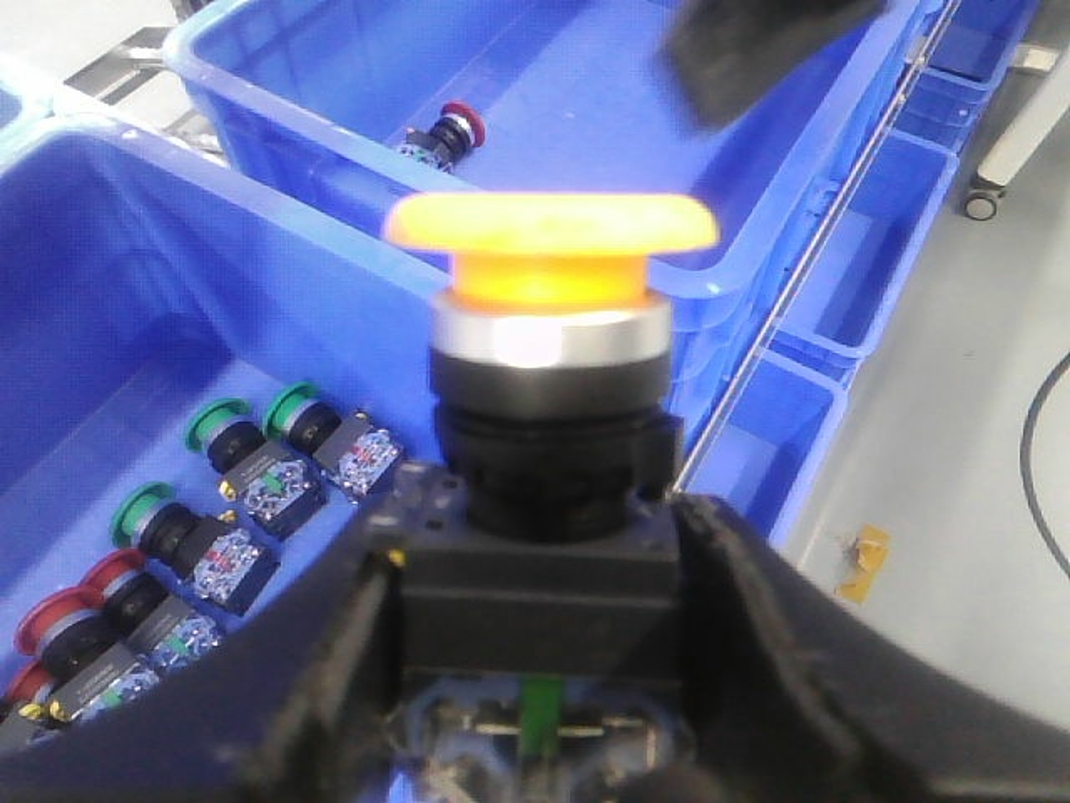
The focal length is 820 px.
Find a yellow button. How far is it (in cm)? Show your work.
Location: (547, 250)
Edges: (550, 307), (551, 195)
Apparent size = √((551 - 550)² + (307 - 195)²) = 112 px
Actual size ≈ 1.3 cm
Depth = focal length · actual size / apparent size = 820 · 1.3 / 112 = 9.5 cm
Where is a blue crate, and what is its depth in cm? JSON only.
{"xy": [173, 285], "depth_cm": 46.2}
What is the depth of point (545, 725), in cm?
9.8
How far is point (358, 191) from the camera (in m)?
0.395
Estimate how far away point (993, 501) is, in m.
1.269
